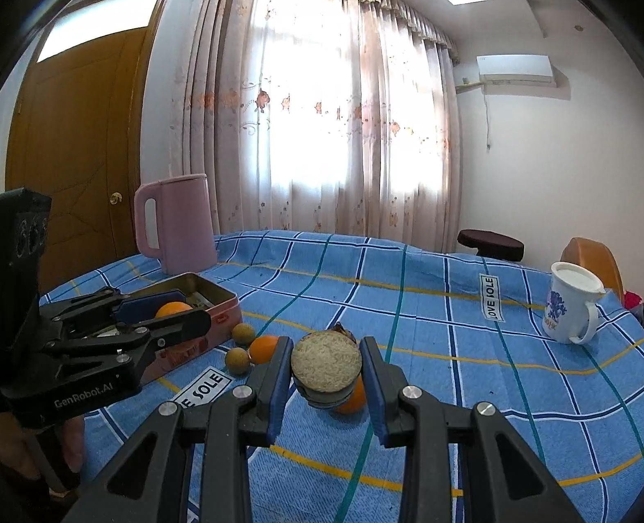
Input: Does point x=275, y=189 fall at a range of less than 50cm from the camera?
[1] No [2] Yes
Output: 1
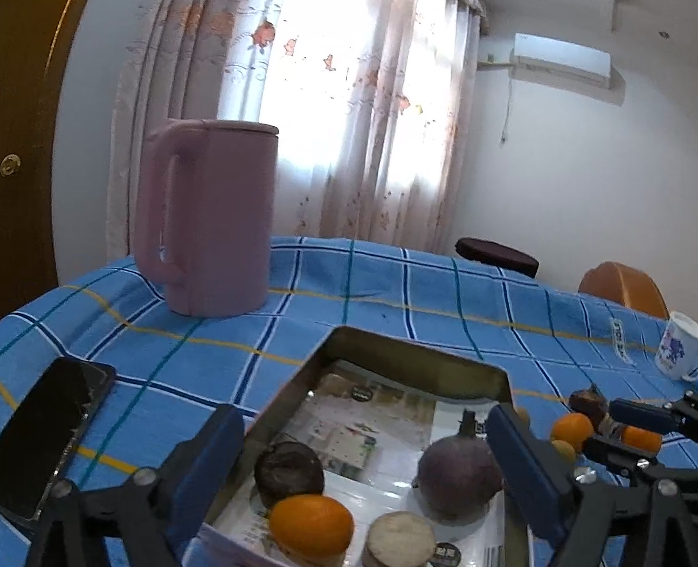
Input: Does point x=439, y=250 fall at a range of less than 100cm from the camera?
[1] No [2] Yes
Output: 1
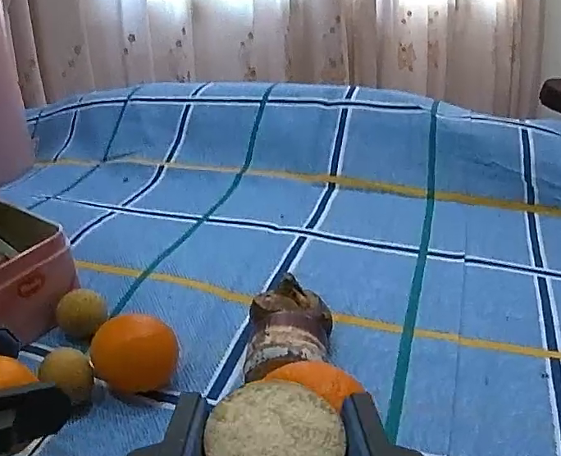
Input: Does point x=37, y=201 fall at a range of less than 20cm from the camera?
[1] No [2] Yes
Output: 1
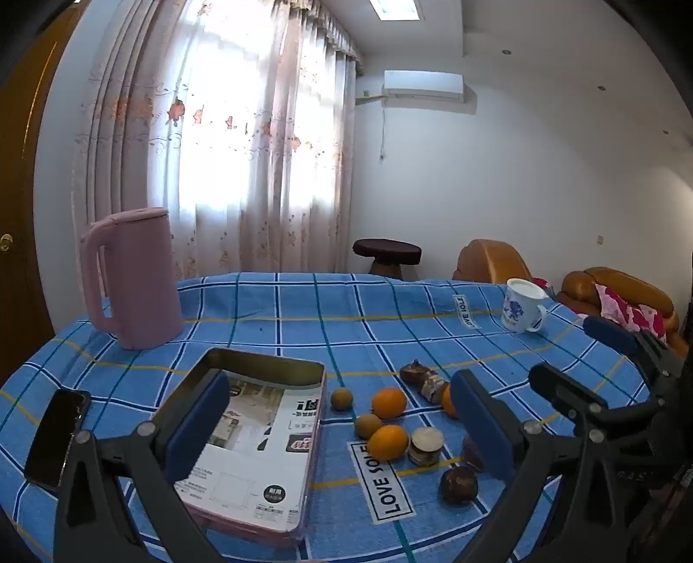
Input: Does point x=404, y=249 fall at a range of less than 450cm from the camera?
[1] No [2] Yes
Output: 2
